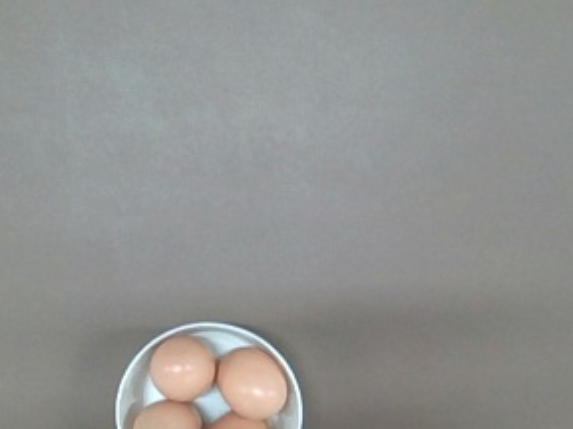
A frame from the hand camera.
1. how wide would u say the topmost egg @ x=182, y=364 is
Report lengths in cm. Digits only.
4.2
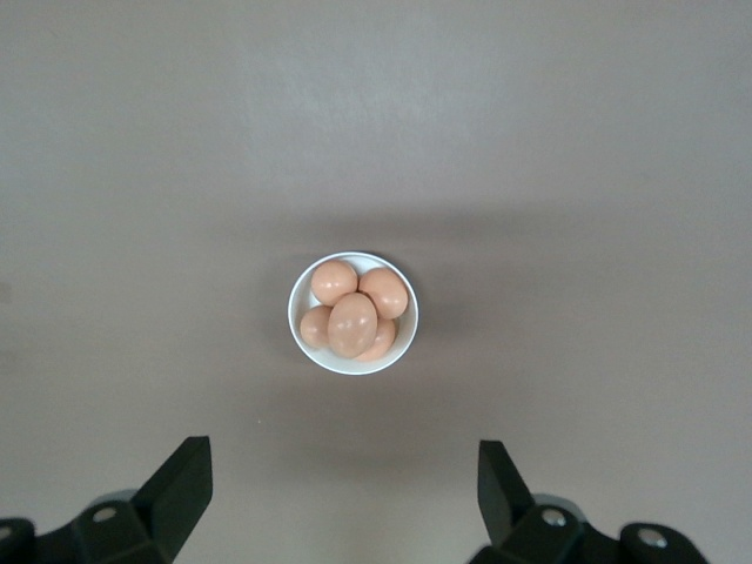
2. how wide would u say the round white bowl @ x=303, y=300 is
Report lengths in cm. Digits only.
12.0
